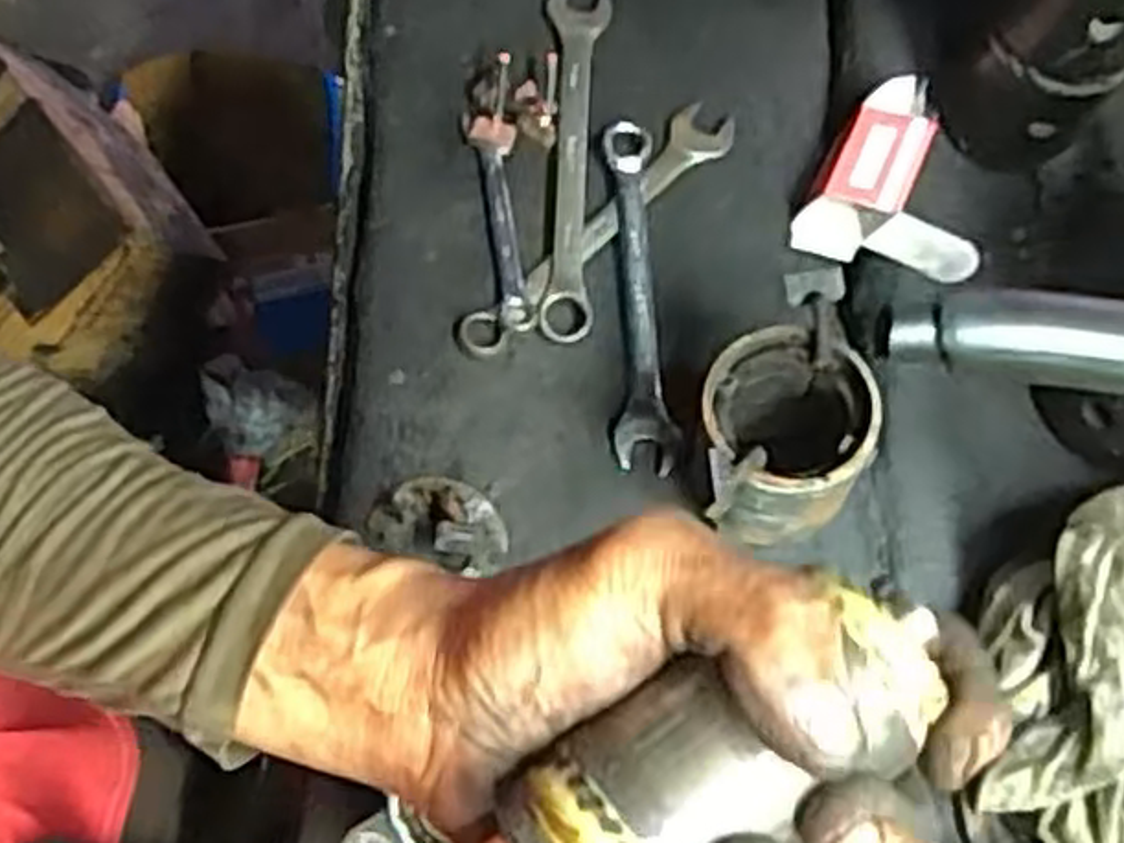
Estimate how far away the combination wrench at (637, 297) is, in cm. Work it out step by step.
Opposite edges: (642, 127), (655, 472)
Physical size across the line of sight ≈ 18.7 cm
Apparent size = √((655 - 642)² + (472 - 127)²) = 345 px
Focal length ≈ 1210 px
Depth = focal length × physical size / apparent size = 1210 × 18.7 / 345 = 65.6 cm
